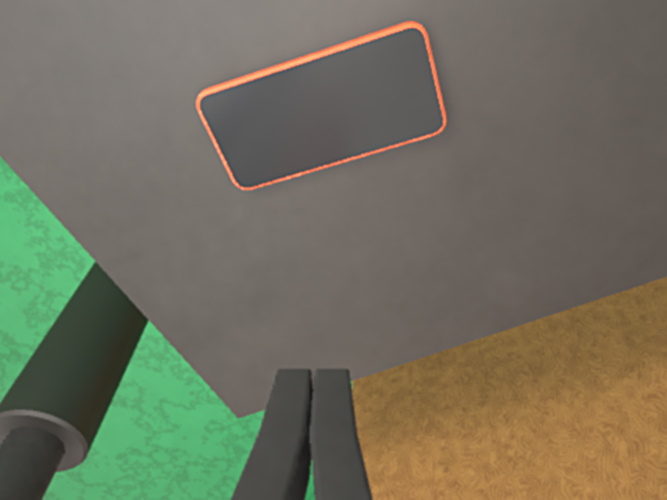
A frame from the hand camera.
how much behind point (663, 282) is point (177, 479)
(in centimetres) 98.1
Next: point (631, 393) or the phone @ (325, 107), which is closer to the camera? phone @ (325, 107)
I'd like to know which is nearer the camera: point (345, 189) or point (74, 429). point (345, 189)
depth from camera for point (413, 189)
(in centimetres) 36.6
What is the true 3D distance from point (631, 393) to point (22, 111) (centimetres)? 68.3
